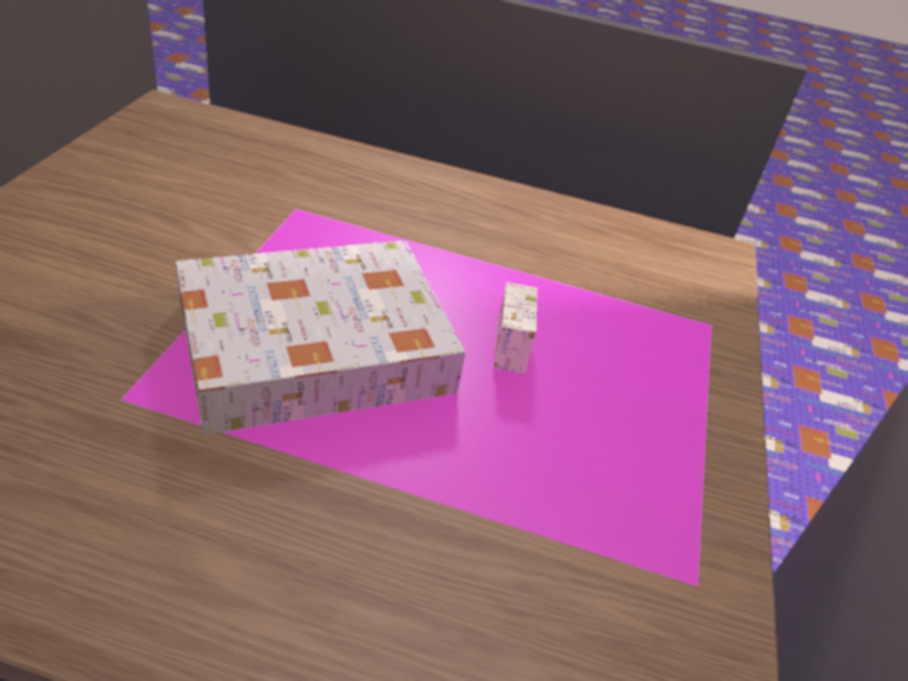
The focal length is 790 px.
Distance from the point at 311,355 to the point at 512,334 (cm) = 18
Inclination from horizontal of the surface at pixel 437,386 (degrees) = 90
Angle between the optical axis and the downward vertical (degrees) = 50
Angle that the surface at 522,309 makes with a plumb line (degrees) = 90
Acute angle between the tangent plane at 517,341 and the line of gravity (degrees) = 0
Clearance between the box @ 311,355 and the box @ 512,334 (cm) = 4
